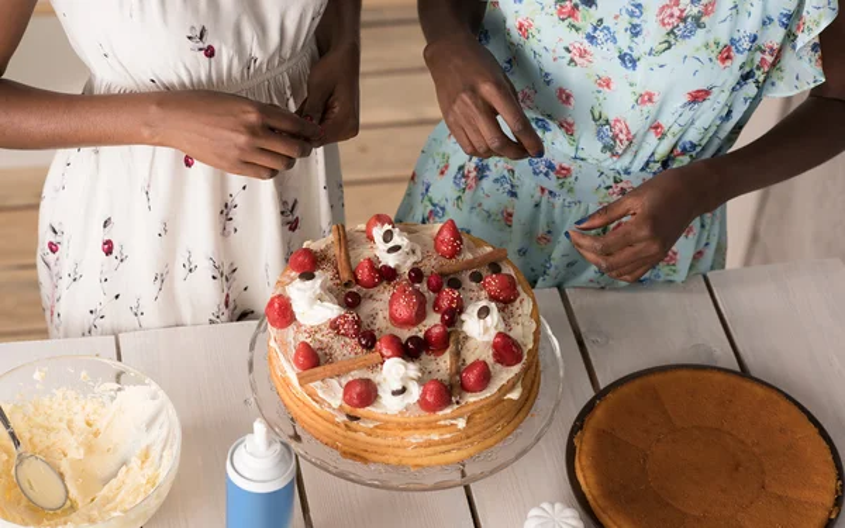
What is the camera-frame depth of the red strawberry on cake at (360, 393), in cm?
122.4
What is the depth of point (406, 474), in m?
1.301
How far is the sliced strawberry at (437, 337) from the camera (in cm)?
129.0
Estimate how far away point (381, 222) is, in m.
1.432
